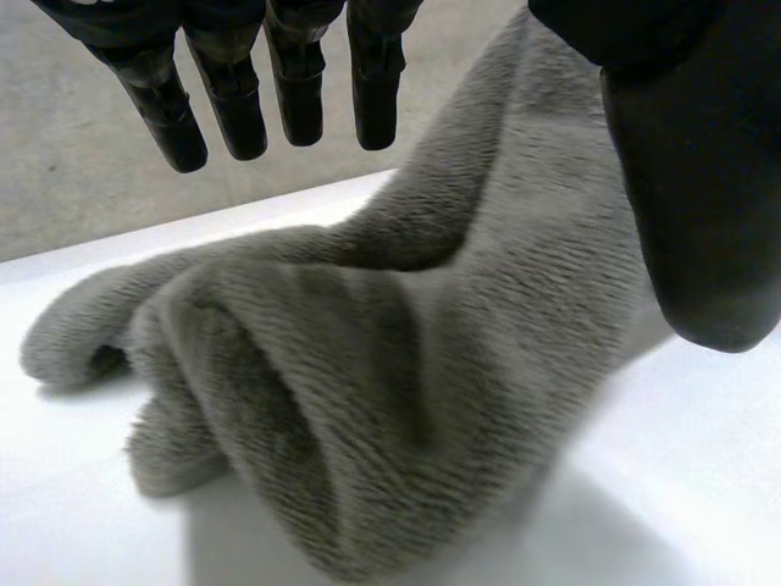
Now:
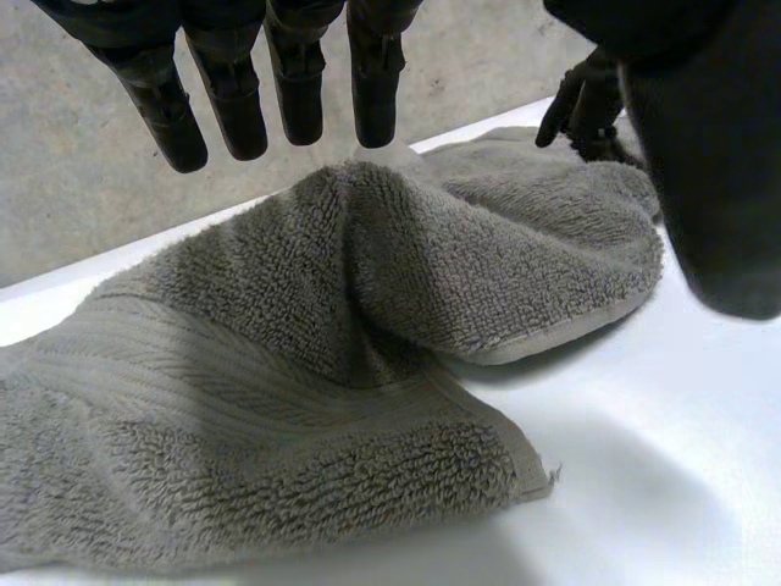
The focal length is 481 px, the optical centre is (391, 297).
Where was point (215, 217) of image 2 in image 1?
[113, 240]
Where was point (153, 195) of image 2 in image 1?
[46, 212]
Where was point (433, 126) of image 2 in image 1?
[356, 167]
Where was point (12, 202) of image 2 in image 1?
out of view
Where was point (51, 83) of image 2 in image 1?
out of view
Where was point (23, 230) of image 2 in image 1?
out of view
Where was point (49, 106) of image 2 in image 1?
out of view
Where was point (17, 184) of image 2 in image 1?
out of view
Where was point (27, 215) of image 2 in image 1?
out of view
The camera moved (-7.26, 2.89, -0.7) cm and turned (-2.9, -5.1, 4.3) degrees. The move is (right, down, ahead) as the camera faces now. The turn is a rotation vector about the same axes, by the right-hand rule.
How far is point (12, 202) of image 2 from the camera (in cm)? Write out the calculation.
Match in image 1: out of view, so can't triangulate
Depth: about 60.3 cm
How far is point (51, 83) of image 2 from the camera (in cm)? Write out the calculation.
Match in image 1: out of view, so can't triangulate
Depth: about 57.7 cm
